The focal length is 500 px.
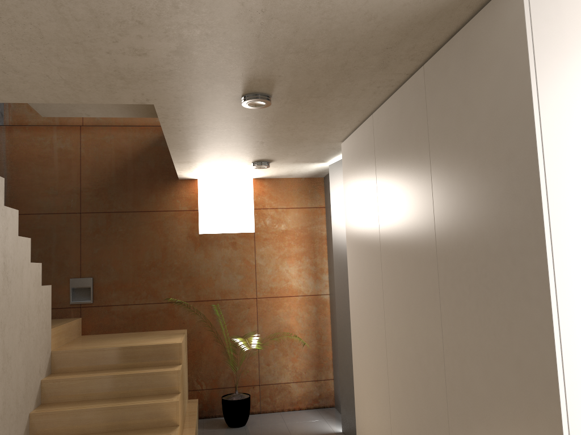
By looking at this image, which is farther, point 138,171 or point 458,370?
point 138,171

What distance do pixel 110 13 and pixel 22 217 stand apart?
12.8 ft

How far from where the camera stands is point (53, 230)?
5176 millimetres

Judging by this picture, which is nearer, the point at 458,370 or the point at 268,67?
the point at 458,370

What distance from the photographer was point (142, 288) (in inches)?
207

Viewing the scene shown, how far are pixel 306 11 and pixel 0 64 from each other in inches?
57.3

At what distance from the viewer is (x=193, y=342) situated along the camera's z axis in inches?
208

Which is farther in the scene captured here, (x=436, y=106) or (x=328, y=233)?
(x=328, y=233)

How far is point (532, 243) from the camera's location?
5.59 feet

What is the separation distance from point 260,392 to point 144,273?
175 cm

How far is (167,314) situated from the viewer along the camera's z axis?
527 centimetres

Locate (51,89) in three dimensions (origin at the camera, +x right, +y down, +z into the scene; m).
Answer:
(-1.27, -0.68, 2.67)

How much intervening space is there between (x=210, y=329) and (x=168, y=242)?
1.03 m

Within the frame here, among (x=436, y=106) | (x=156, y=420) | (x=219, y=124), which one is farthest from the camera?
(x=156, y=420)

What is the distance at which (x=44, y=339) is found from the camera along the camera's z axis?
398cm

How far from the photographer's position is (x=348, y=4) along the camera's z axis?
192 centimetres

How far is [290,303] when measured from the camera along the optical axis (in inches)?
216

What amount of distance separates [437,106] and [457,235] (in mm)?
628

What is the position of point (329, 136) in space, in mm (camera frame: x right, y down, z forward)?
(304, -628, 3883)

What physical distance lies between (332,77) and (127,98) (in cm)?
117

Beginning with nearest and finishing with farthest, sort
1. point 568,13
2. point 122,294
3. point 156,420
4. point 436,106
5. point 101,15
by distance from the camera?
1. point 568,13
2. point 101,15
3. point 436,106
4. point 156,420
5. point 122,294

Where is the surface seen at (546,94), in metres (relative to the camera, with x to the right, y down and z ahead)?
(0.86, -0.41, 1.69)

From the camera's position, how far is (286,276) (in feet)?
18.1
